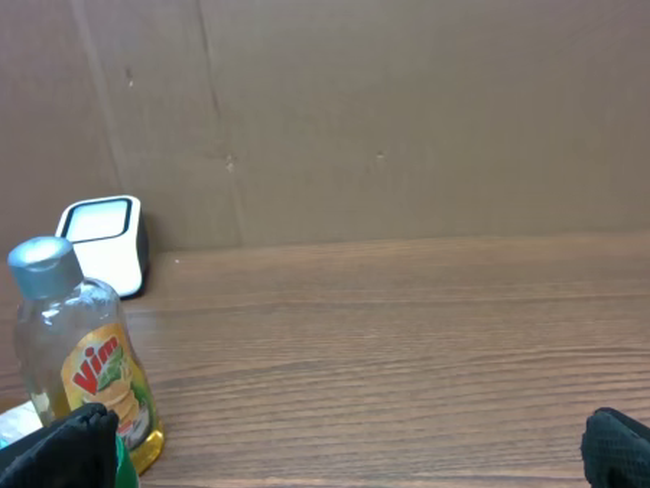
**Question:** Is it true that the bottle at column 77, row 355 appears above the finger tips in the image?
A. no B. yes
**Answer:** B

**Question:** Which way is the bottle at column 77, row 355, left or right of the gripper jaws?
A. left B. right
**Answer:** A

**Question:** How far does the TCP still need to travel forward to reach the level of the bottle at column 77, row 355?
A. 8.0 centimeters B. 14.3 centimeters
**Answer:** B

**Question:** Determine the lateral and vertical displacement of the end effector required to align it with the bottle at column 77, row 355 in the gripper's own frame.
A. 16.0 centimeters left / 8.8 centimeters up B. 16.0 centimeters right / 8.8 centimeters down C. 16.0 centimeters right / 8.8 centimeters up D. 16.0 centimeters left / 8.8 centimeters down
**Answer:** D

